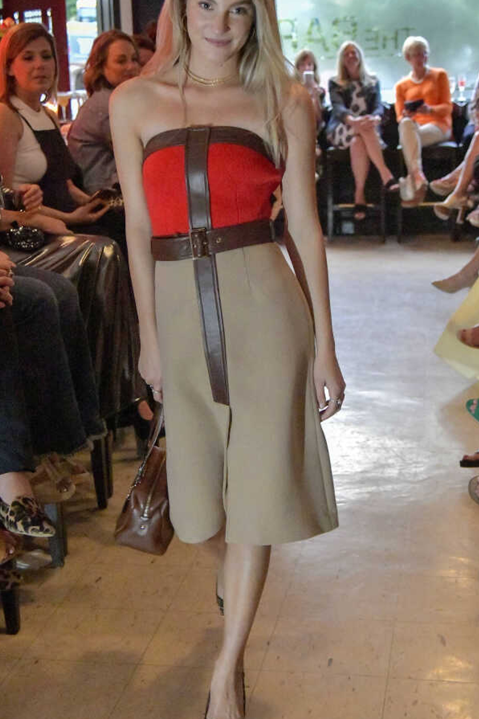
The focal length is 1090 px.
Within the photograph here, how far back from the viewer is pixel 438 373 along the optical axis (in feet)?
15.3

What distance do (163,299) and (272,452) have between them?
0.35 m

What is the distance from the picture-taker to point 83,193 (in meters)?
4.15

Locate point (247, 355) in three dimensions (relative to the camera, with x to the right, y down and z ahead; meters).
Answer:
(0.01, -0.01, 2.01)

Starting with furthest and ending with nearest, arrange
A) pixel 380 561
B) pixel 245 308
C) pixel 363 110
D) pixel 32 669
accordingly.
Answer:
1. pixel 363 110
2. pixel 380 561
3. pixel 32 669
4. pixel 245 308

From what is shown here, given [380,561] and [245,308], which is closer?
[245,308]

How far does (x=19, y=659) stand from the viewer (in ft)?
8.14

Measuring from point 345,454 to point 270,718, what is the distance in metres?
1.63

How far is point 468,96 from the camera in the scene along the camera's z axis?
9.99 meters

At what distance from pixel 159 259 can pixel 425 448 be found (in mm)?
1971

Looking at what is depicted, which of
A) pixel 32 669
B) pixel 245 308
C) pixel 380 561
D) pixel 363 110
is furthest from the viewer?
pixel 363 110

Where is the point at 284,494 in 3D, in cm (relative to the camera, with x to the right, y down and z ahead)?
(8, 25, 205)

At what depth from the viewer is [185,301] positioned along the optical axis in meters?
2.01

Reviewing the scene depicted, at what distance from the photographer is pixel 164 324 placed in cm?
206

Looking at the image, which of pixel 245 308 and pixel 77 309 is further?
pixel 77 309

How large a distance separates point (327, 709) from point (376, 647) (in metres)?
0.27

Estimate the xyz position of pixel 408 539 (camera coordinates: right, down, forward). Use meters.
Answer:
(0.47, 0.50, 3.05)

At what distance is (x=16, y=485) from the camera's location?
252 cm

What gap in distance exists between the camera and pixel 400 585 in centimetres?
277

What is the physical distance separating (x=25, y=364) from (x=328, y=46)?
8346 mm

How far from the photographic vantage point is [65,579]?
289 cm

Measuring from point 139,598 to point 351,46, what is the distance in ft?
22.6
